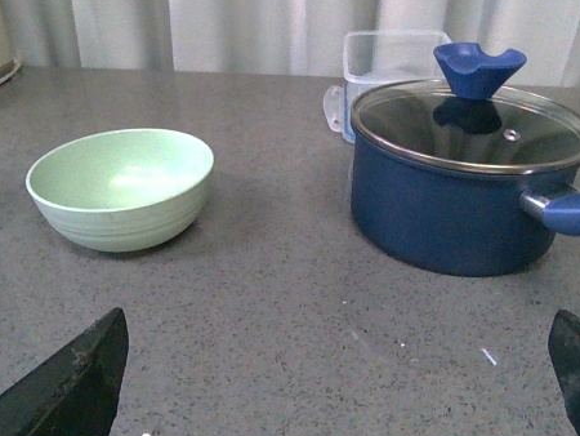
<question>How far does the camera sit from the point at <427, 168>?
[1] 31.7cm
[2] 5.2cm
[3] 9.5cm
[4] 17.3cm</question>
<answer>1</answer>
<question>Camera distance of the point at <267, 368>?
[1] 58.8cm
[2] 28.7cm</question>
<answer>2</answer>
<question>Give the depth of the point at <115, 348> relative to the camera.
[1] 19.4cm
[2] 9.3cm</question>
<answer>2</answer>
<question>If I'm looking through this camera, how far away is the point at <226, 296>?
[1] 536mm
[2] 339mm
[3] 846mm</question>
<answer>2</answer>
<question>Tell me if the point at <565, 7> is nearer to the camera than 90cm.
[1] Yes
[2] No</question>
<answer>1</answer>
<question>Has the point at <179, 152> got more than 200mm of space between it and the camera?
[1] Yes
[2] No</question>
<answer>1</answer>
